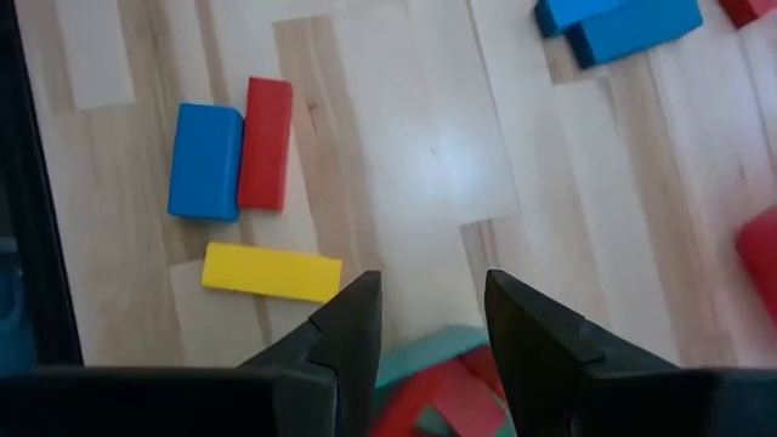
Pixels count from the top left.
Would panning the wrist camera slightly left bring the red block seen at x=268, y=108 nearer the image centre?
yes
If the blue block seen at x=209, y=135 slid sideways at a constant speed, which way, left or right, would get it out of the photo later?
right
